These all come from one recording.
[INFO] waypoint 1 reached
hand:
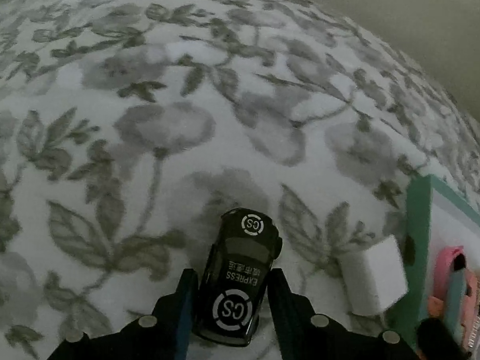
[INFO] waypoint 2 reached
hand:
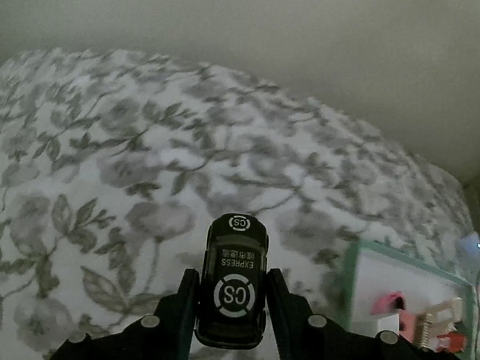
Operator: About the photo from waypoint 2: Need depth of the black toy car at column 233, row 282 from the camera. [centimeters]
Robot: ~10.5 cm.
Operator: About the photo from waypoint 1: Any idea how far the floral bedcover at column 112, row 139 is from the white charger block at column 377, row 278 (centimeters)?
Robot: ~19.2 cm.
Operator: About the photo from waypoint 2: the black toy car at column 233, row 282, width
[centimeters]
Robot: ~3.1 cm.
